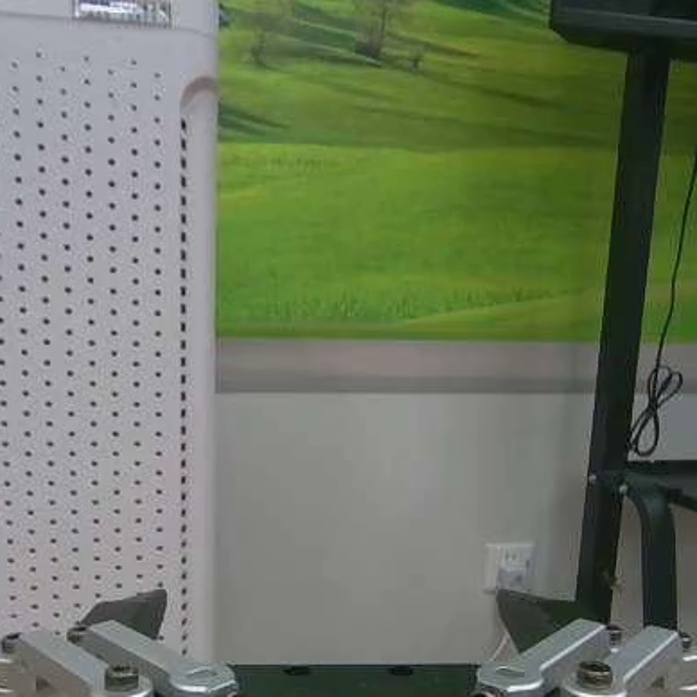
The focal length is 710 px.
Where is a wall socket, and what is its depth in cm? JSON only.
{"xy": [507, 557], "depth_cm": 121.1}
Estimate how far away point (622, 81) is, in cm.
110.1
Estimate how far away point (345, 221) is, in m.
1.08
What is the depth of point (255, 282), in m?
1.08
